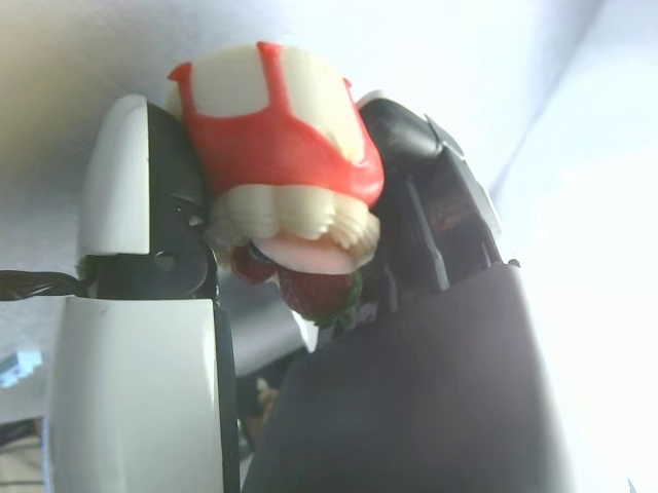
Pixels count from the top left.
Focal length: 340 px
Between pixel (8, 91) and pixel (76, 133), the nearer to the camera turns out to be pixel (8, 91).
Comparing pixel (28, 181) and pixel (53, 312), the more distant object is pixel (53, 312).
Looking at pixel (26, 220) and pixel (71, 97), what sits nearer the lens is pixel (71, 97).
Pixel (53, 312) and pixel (40, 176) are 125 mm apart.
The camera depth at pixel (40, 176) is 119 mm.
